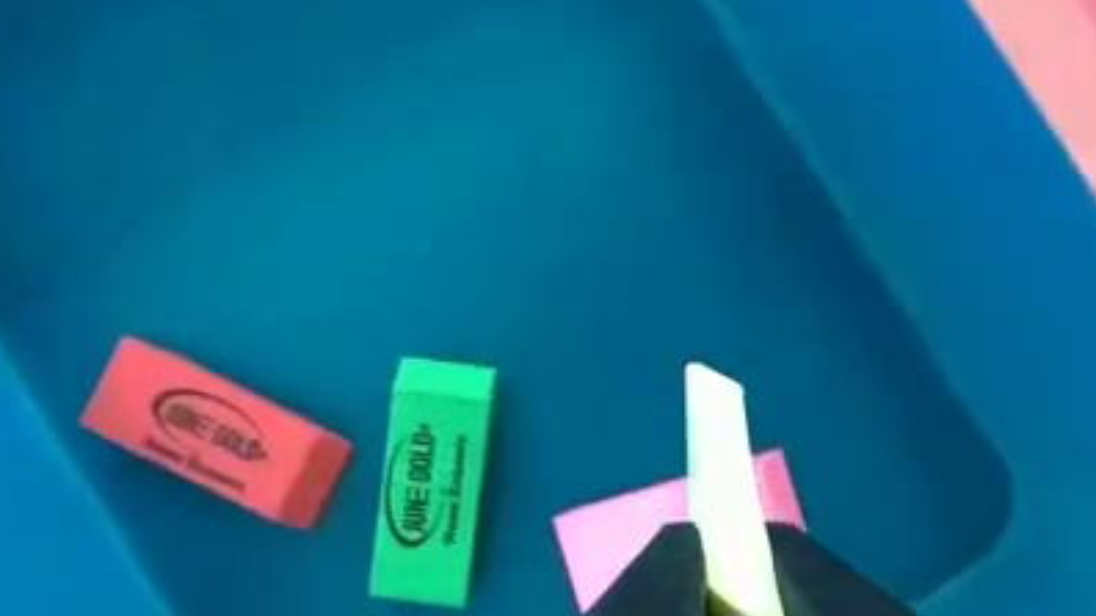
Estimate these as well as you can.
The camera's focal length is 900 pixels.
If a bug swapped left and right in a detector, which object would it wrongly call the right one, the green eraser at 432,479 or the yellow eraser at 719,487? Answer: the green eraser
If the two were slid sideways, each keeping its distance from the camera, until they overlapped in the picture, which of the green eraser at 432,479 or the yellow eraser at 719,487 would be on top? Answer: the yellow eraser
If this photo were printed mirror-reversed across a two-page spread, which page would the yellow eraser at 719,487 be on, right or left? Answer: left
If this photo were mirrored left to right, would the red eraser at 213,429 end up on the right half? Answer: yes
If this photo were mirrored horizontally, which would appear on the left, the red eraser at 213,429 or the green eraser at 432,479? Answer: the green eraser
